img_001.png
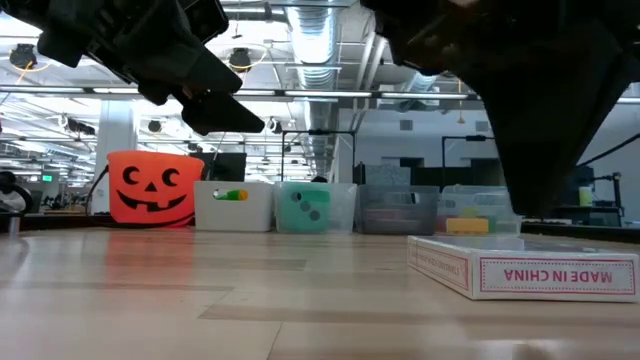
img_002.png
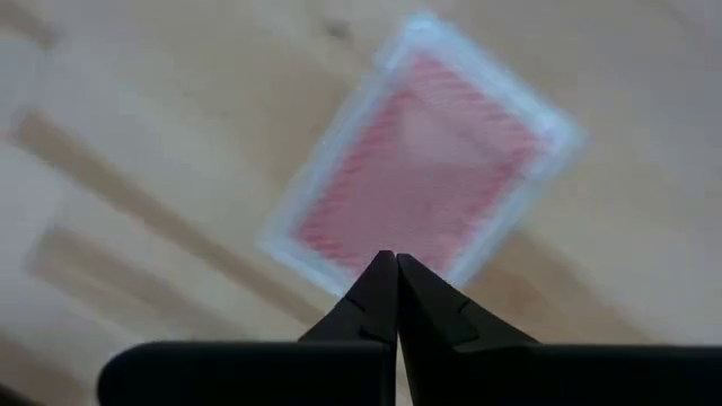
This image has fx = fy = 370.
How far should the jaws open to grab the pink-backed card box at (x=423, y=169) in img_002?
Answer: 104mm
